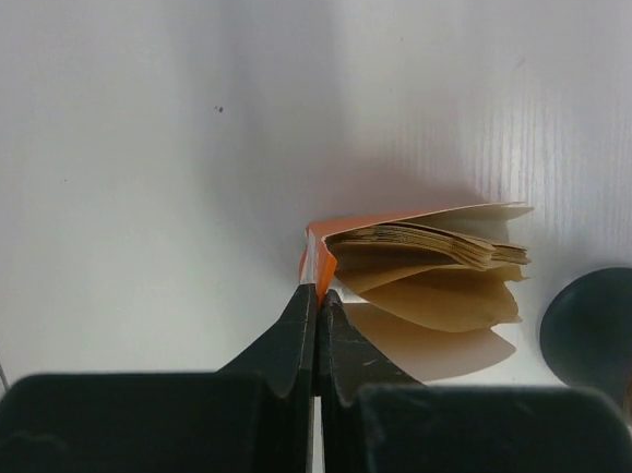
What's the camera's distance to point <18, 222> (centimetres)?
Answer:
27.1 centimetres.
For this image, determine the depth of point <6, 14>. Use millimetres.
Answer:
240 millimetres.
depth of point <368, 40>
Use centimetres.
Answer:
24.2 centimetres.
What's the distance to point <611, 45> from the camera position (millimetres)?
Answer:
242 millimetres.
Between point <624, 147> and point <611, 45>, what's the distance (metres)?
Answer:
0.060 metres.
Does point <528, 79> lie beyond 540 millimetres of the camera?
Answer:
Nope.
